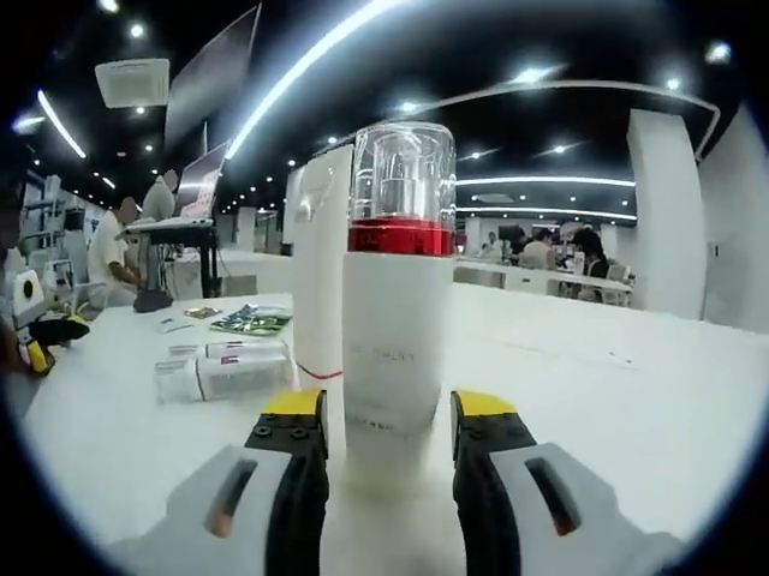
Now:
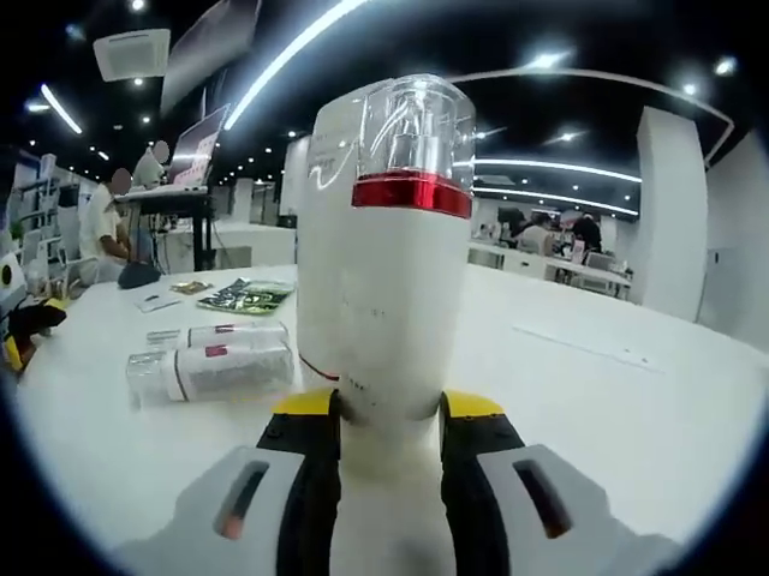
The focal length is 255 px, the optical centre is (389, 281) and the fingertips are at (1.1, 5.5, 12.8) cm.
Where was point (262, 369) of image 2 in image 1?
[268, 374]
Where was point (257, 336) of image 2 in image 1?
[263, 350]
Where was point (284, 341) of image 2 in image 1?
[285, 353]
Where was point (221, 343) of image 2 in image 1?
[234, 354]
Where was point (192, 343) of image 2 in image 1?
[209, 354]
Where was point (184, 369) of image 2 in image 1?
[204, 373]
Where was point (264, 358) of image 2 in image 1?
[270, 365]
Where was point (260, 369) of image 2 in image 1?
[266, 374]
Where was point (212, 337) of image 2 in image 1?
[225, 350]
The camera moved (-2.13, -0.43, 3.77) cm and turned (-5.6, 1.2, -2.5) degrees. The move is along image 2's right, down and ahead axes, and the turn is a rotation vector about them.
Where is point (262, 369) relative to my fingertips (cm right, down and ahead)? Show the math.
Match in image 1: (268, 374)
Lens distortion: too large to triangulate
Depth ≈ 14.2 cm
Right of the camera ≈ -8.2 cm
Down from the camera ≈ 5.6 cm
Offset = (right, down, depth) − fingertips = (-8.2, 5.6, 14.2) − (1.1, 5.5, 12.8) = (-9.3, 0.1, 1.4) cm
Is that point where the fingertips would close? no
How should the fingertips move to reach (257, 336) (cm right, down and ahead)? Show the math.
Match in image 1: (263, 350)
Lens distortion: too large to triangulate
Depth ≈ 16.1 cm
Right of the camera ≈ -9.4 cm
Down from the camera ≈ 3.9 cm
Offset = (right, down, depth) − fingertips = (-9.4, 3.9, 16.1) − (1.1, 5.5, 12.8) = (-10.5, -1.6, 3.3) cm
Is that point where the fingertips would close? no
